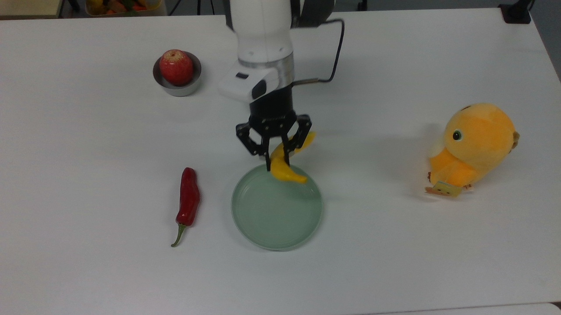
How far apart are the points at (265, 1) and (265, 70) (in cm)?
9.5
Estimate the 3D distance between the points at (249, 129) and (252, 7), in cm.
21.9
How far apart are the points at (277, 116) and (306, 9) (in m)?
0.174
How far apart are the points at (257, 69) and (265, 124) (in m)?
0.118
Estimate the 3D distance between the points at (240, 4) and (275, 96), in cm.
14.8
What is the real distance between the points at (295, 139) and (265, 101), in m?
0.121
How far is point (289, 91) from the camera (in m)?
0.630
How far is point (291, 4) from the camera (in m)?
0.611
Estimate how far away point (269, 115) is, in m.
0.636
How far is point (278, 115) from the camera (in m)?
0.638
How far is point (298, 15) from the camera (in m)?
0.626
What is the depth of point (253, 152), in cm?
70.5
